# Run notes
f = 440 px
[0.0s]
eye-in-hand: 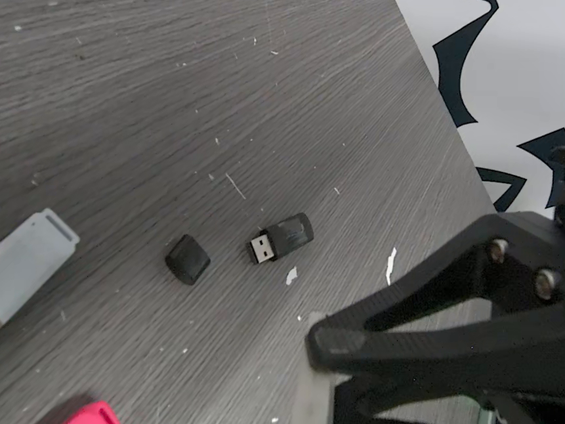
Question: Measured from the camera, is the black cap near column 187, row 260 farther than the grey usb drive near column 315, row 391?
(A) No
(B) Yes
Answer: (B) Yes

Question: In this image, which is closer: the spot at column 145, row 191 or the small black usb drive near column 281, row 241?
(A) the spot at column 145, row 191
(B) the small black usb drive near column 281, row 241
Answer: (A) the spot at column 145, row 191

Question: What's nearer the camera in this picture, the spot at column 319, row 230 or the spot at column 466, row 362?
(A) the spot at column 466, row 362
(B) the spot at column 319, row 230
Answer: (A) the spot at column 466, row 362

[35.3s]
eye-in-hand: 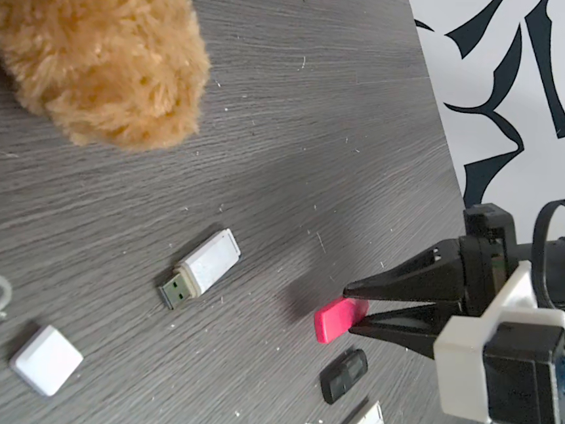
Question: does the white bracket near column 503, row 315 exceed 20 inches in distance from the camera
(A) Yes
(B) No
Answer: (B) No

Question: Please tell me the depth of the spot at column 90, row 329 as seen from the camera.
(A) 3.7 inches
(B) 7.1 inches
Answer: (B) 7.1 inches

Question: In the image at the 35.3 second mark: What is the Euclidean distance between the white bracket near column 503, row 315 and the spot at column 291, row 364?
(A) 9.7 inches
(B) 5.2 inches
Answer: (B) 5.2 inches

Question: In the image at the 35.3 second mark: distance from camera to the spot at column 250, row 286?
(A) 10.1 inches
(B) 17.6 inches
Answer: (A) 10.1 inches

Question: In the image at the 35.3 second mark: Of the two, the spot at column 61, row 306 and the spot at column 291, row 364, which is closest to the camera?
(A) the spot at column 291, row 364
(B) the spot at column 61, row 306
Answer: (B) the spot at column 61, row 306

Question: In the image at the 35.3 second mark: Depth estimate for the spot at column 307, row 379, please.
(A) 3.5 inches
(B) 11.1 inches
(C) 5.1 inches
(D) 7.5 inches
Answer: (B) 11.1 inches

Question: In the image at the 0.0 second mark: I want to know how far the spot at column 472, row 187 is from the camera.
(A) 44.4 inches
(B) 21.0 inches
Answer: (B) 21.0 inches

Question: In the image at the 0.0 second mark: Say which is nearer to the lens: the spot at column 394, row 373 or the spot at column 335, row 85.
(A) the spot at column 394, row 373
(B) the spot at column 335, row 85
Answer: (A) the spot at column 394, row 373

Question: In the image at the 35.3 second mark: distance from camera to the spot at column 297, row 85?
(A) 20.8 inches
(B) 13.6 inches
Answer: (B) 13.6 inches

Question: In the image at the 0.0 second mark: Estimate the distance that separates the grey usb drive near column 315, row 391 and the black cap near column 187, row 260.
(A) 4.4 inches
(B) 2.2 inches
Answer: (A) 4.4 inches

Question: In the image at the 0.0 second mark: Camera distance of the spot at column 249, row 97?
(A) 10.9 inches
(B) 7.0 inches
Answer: (A) 10.9 inches

